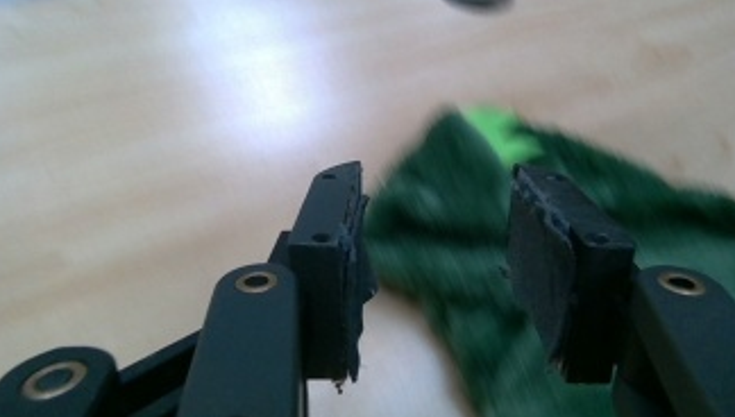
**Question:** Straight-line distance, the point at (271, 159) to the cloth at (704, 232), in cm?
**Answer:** 18.0 cm

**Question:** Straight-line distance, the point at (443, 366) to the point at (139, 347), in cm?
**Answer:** 9.6 cm

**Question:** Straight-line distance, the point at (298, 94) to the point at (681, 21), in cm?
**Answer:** 25.3 cm

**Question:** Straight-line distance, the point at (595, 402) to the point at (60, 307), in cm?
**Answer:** 17.1 cm

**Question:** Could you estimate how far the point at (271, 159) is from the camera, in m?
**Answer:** 0.209 m

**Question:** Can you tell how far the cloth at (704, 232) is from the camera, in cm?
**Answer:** 19.1 cm

